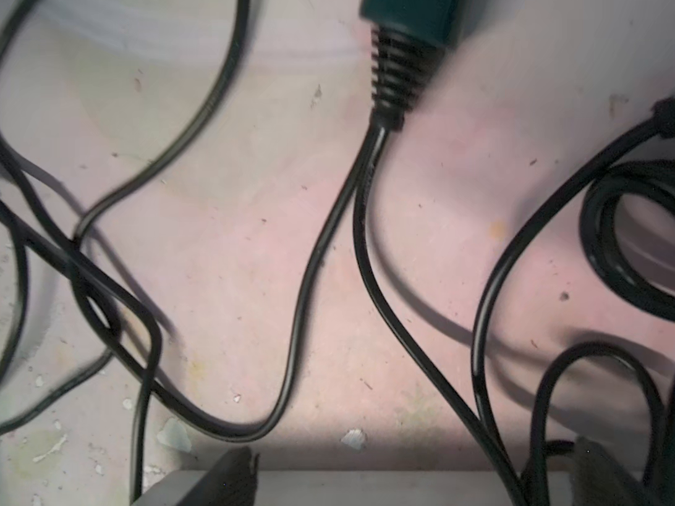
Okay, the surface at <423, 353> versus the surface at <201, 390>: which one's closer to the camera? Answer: the surface at <423, 353>
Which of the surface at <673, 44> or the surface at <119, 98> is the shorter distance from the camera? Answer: the surface at <673, 44>
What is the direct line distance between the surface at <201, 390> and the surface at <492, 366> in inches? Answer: 5.6 inches
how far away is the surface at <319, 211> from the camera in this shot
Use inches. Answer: 7.0 inches
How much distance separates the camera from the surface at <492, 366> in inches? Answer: 6.2 inches
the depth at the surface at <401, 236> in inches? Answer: 6.4 inches
